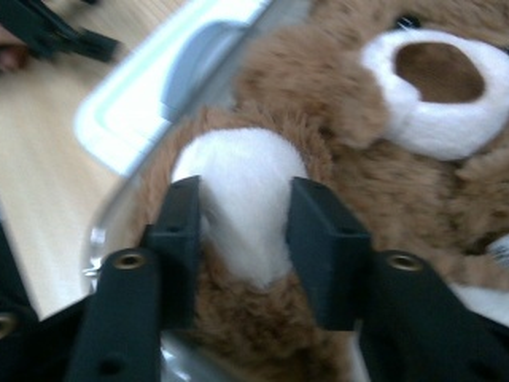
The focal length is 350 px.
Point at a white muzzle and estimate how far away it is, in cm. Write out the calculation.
Location: (441, 89)
Edge pixels: (420, 153), (450, 34)
Apparent span = sqrt((450 - 420)**2 + (153 - 34)**2) = 123 px
Physical span ~ 4.6 cm
Distance from the camera = focal length * physical span / apparent span = 350 * 4.6 / 123 = 13.1 cm
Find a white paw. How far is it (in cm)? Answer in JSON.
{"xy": [244, 198], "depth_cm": 9.7}
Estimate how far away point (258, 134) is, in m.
0.106
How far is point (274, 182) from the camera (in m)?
0.098
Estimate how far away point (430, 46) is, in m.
0.133
